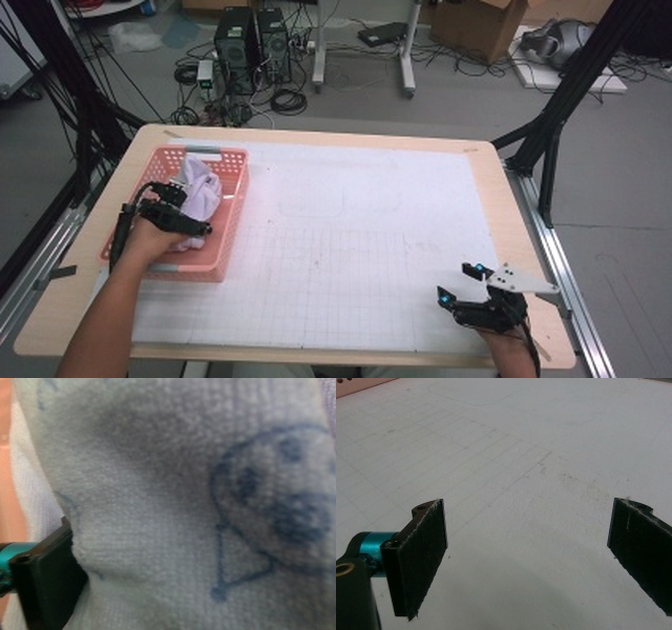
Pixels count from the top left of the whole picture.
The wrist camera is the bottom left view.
**Question:** So how far away from us is the point at (4, 401) in this picture? Give it in meters.
**Answer:** 0.140 m

**Question:** Let me know the depth of the point at (162, 566). Give it in meters.
**Answer:** 0.060 m

**Question:** How far back from the lens is the point at (256, 569)? Give it in meters.
**Answer:** 0.052 m

**Question:** How much distance separates the camera from the point at (160, 539)? Give it in meters.
**Answer:** 0.061 m

